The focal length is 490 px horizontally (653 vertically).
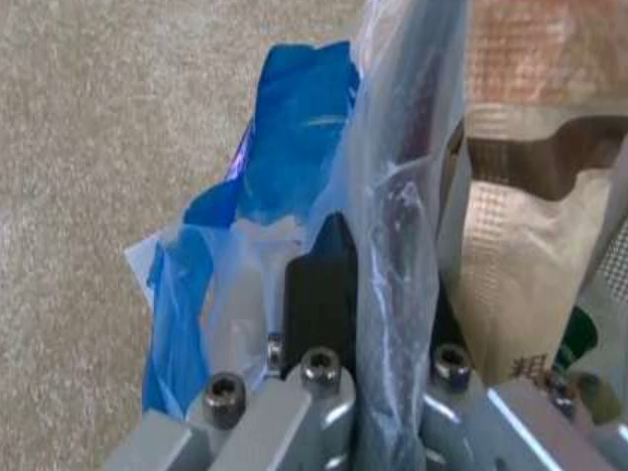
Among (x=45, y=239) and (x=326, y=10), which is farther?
(x=326, y=10)

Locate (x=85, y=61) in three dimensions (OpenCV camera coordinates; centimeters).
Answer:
(-20.6, -11.8, 43.5)

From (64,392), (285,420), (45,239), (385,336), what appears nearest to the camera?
(285,420)

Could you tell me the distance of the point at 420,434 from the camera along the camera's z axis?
103mm

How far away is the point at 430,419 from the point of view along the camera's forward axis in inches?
3.99

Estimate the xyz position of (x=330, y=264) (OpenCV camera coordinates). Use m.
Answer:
(0.004, 0.006, 0.122)

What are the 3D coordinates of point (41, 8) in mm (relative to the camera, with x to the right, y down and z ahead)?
(-251, -157, 441)

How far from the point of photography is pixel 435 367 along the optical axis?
0.344 ft

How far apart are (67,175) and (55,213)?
2.8 cm

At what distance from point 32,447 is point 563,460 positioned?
345 mm

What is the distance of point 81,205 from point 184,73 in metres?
0.137

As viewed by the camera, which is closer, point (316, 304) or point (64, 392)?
point (316, 304)

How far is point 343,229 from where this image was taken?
0.130 meters

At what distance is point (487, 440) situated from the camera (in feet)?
0.290

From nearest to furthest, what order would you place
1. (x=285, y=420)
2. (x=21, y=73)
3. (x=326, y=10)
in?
(x=285, y=420) < (x=21, y=73) < (x=326, y=10)

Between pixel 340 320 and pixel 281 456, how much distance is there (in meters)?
0.041

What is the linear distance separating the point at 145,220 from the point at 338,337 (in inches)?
12.59

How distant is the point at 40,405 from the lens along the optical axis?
32.9 cm

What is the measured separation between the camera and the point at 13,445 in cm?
31.6

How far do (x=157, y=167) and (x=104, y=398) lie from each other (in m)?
0.152

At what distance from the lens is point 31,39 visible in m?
0.427

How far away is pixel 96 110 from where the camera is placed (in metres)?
0.420

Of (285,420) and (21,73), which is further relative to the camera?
(21,73)
